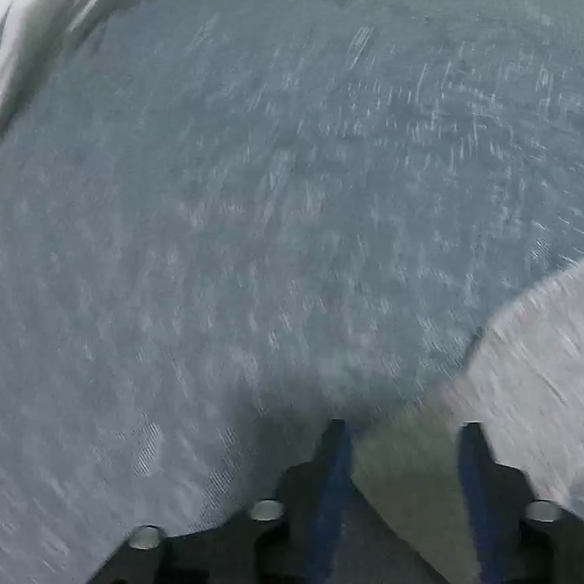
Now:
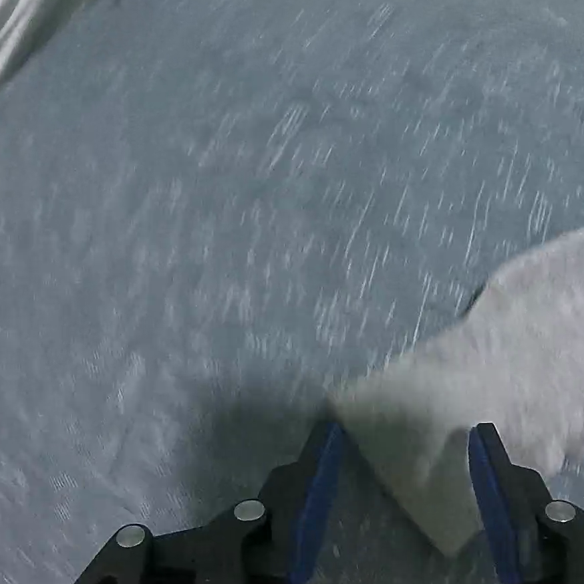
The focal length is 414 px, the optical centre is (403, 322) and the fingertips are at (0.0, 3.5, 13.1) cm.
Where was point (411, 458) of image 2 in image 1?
[421, 509]
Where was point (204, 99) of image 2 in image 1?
[191, 152]
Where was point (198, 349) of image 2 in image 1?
[211, 418]
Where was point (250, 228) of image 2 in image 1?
[250, 291]
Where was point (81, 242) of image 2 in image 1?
[89, 315]
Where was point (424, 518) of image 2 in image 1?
[438, 561]
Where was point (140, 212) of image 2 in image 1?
[142, 282]
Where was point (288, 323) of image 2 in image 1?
[295, 386]
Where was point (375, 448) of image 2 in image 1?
[385, 501]
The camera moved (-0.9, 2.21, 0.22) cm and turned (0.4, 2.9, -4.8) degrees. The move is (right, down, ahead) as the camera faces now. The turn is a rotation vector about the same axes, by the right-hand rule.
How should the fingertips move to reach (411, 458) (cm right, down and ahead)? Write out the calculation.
In image 1: (421, 509)
Lens distortion: too large to triangulate
Estimated depth ≈ 14.6 cm
Right of the camera ≈ 0.3 cm
Down from the camera ≈ 5.0 cm
From the fingertips = (right, down, depth) − fingertips = (0.3, 5.0, 14.6) − (0.0, 3.5, 13.1) = (0.3, 1.5, 1.5) cm
Between the fingers? no
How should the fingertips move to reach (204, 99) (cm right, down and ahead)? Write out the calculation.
In image 1: (191, 152)
Lens distortion: too large to triangulate
Estimated depth ≈ 19.4 cm
Right of the camera ≈ -11.6 cm
Down from the camera ≈ -13.0 cm
From the fingertips = (right, down, depth) − fingertips = (-11.6, -13.0, 19.4) − (0.0, 3.5, 13.1) = (-11.6, -16.5, 6.3) cm
Between the fingers? no
